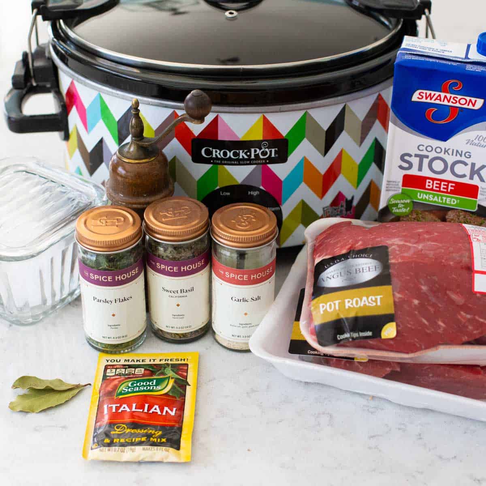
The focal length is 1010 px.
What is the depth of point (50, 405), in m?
0.740
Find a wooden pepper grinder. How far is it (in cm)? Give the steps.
Pixel: (148, 159)
Edge pixels: (116, 204), (197, 89)
Span in the image = sqrt((197 - 116)**2 + (204 - 89)**2) = 141 px
Real span ~ 10.7 cm
Distance = focal length * real span / span in the image = 1010 * 10.7 / 141 = 76.6 cm
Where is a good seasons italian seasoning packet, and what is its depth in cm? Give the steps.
Pixel: (143, 408)
Edge pixels: (97, 458), (192, 352)
Span in the image = sqrt((192 - 97)**2 + (458 - 352)**2) = 142 px
Real span ~ 10.3 cm
Distance = focal length * real span / span in the image = 1010 * 10.3 / 142 = 73.3 cm
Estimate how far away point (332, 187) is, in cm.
83.3
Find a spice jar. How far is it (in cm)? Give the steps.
Pixel: (241, 271)
Edge pixels: (235, 348), (247, 202)
Span in the image = sqrt((247 - 235)**2 + (348 - 202)**2) = 146 px
Real span ~ 10.9 cm
Distance = focal length * real span / span in the image = 1010 * 10.9 / 146 = 75.4 cm
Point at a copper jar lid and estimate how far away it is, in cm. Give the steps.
Pixel: (108, 228)
Edge pixels: (75, 231), (141, 226)
Span in the image = sqrt((141 - 75)**2 + (231 - 226)**2) = 66 px
Real span ~ 4.8 cm
Distance = focal length * real span / span in the image = 1010 * 4.8 / 66 = 73.5 cm
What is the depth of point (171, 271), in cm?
74.8
